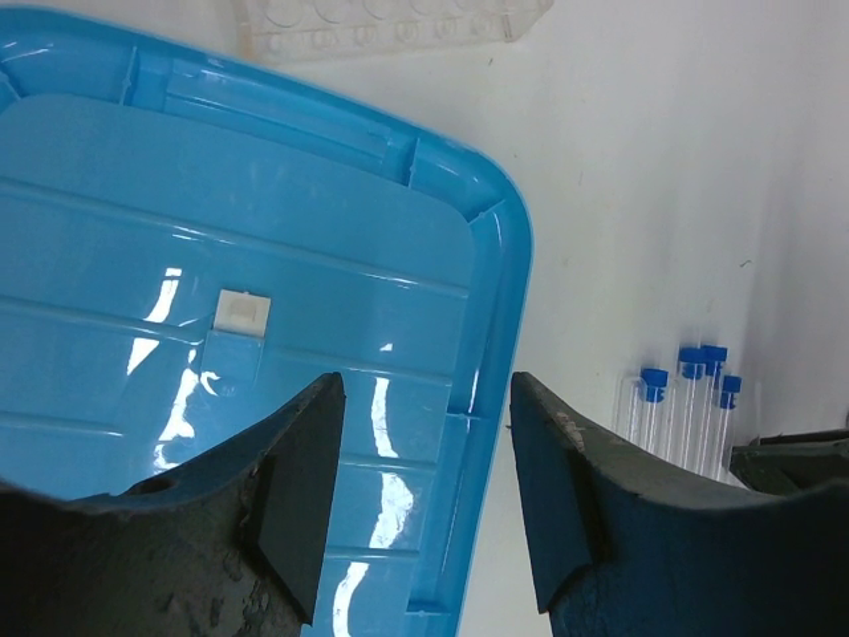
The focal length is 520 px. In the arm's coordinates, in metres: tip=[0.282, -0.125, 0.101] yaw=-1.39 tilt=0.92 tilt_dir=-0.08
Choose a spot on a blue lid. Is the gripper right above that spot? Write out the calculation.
Blue lid: pixel (173, 173)
Where the gripper would land: (366, 361)
Gap right in the image ~ -0.077 m
Gap up in the image ~ 0.076 m
Image right, in the arm's axes = (cos(yaw), sin(yaw)) = (cos(-1.39), sin(-1.39)) = (0.180, -0.984)
Image up, in the arm's axes = (-sin(yaw), cos(yaw)) = (0.984, 0.180)
Move = gap right * image right + gap up * image up = -0.077 * (0.180, -0.984) + 0.076 * (0.984, 0.180) = (0.061, 0.089) m
Goal = tip + move = (0.282, -0.125) + (0.061, 0.089) = (0.343, -0.036) m
Length of the move = sqrt(0.061**2 + 0.089**2) = 0.108 m
Lined up (within 0.02 m)? 0.108 >= 0.02, so no
